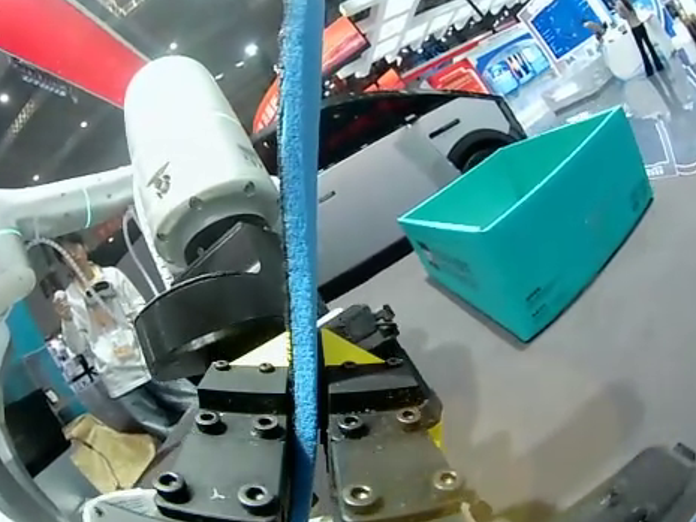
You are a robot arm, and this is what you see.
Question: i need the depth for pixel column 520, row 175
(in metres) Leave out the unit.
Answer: 0.598

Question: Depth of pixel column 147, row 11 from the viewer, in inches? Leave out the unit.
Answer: 126.6

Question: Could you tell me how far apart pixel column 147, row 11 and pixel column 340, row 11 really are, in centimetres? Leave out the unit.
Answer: 408.3

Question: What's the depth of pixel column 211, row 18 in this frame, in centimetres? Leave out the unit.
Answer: 412.1

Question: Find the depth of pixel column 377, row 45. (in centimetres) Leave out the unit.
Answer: 590.4

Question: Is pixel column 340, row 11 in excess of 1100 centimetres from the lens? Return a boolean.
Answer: False

